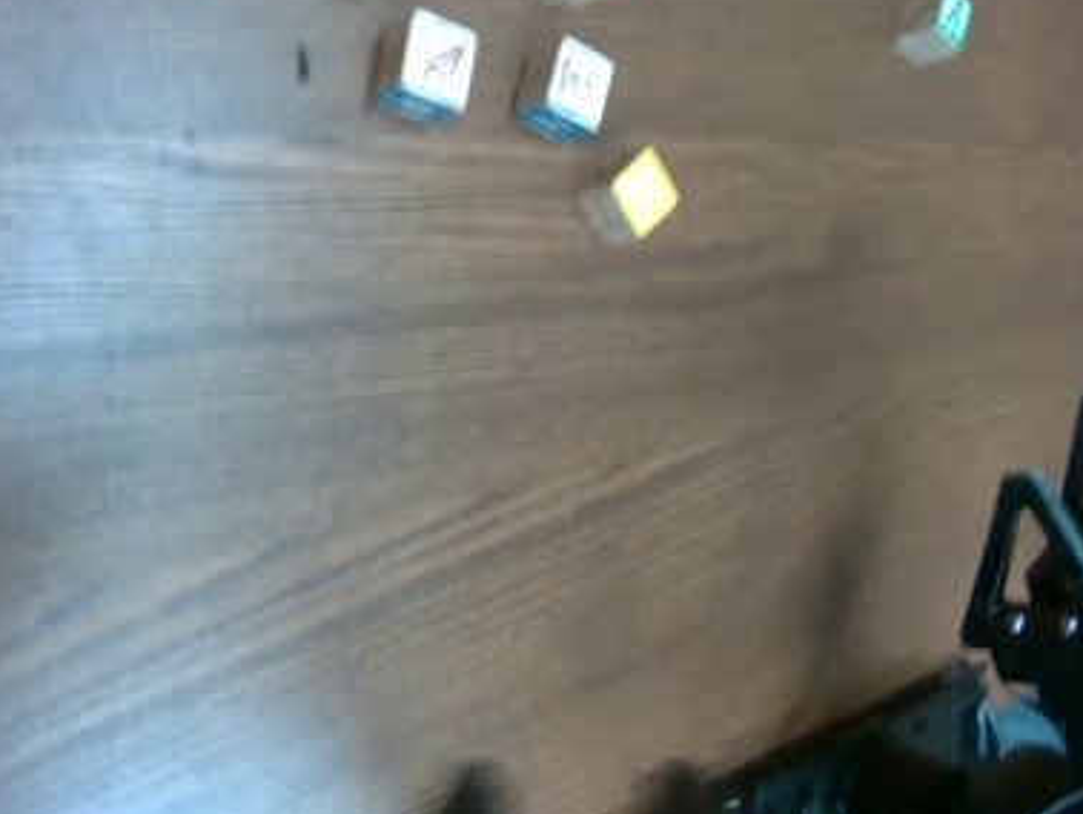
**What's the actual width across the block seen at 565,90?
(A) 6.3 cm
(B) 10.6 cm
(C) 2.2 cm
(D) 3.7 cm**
D

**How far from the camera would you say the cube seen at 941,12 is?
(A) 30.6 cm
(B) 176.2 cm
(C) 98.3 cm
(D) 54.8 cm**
D

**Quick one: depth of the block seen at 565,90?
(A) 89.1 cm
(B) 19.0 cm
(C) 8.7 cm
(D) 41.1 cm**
D

